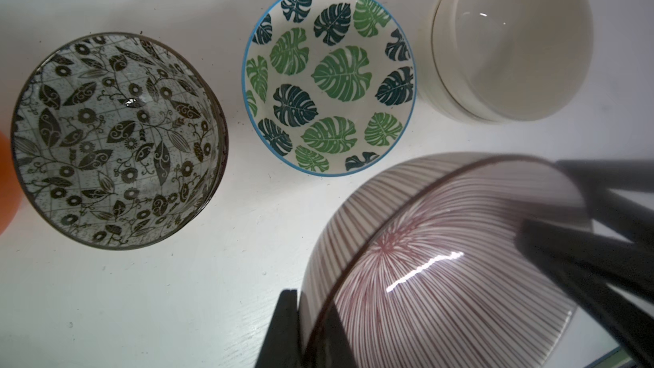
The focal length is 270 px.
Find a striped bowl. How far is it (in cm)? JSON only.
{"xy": [439, 265], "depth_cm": 13.3}
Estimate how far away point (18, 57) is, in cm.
21.2
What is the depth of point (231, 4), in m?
0.240
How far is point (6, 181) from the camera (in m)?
0.168
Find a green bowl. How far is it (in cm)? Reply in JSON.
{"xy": [327, 79], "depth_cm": 22.8}
